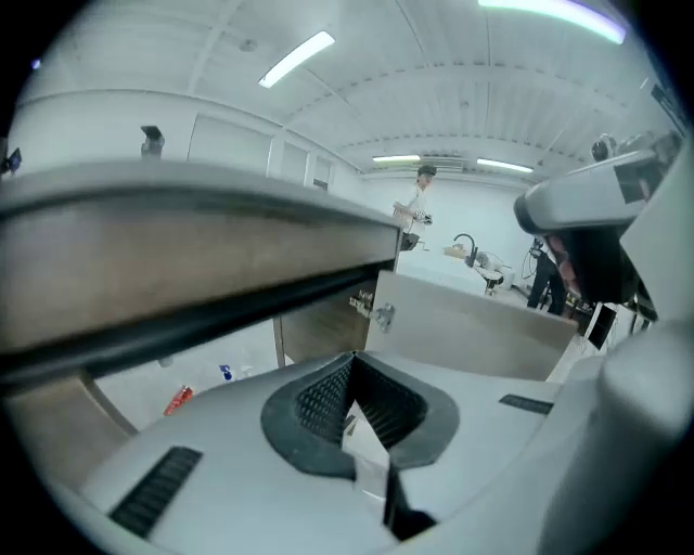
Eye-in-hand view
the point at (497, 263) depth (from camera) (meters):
2.56
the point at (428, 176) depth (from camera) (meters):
1.53
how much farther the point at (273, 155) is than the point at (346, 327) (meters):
2.32
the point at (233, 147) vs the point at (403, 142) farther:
point at (403, 142)
